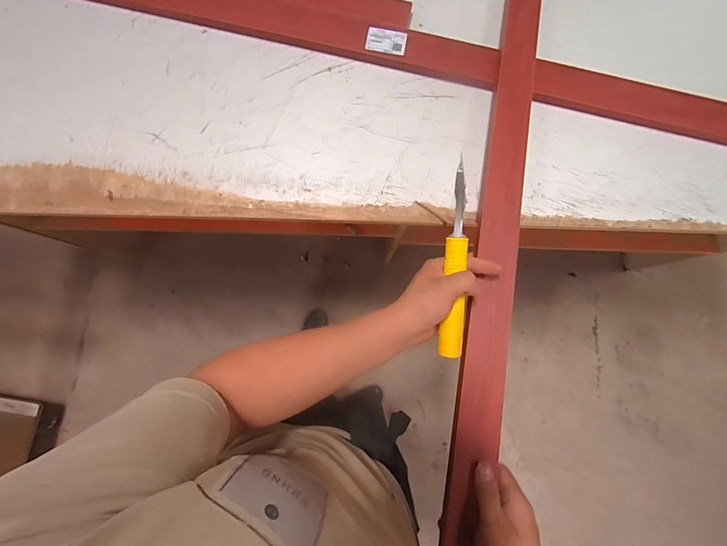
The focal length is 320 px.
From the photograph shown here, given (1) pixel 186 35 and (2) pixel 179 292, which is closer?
(1) pixel 186 35

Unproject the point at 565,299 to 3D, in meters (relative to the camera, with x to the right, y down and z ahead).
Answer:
(0.821, 0.106, 1.305)

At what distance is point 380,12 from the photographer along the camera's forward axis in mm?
499

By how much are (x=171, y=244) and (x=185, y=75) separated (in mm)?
877

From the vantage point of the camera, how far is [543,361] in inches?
49.41

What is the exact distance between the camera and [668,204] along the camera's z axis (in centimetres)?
47.8

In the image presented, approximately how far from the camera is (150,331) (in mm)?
1263

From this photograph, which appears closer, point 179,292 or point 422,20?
point 422,20

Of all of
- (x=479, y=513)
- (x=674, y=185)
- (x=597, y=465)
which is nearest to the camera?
(x=479, y=513)

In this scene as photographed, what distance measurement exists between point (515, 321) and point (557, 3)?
41.17 inches

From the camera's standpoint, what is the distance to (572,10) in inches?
21.50

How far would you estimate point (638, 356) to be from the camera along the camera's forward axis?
1303 millimetres

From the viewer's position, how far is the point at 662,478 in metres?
1.20

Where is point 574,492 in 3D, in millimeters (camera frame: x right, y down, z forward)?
(766, 798, 1164)

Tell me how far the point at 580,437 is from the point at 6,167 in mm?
1717

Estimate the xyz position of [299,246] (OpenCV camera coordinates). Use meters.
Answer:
(-0.259, -0.107, 1.292)

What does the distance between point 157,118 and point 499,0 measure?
0.58 meters

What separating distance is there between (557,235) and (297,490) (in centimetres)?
131.3

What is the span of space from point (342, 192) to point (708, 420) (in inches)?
66.17

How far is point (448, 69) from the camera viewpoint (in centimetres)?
50.1

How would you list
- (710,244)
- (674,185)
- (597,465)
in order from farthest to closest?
(597,465) > (710,244) > (674,185)

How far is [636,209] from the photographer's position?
0.48m

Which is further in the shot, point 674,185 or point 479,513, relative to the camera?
point 674,185
